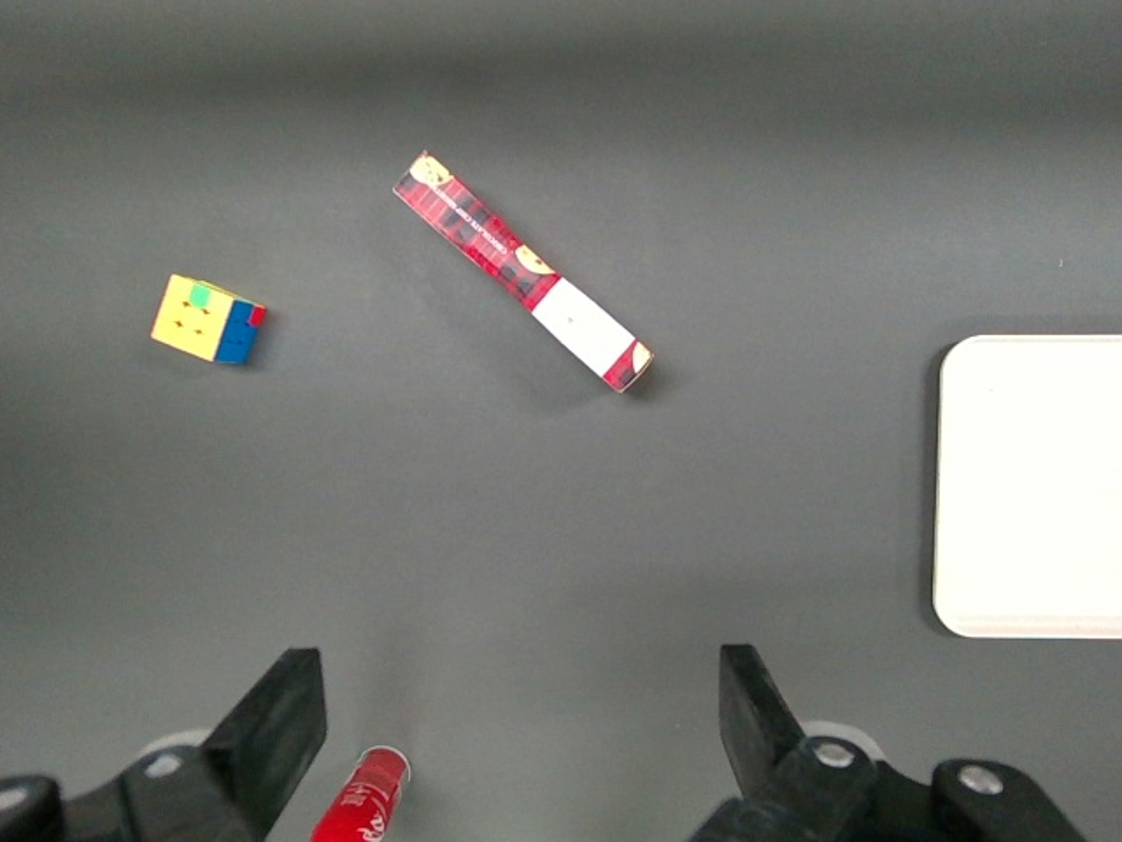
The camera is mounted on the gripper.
Quick check: width of the red cookie box?
around 3.5 centimeters

Tell me the distance between the red cookie box at (523, 271) and the tray at (1031, 485).
around 47.3 centimeters

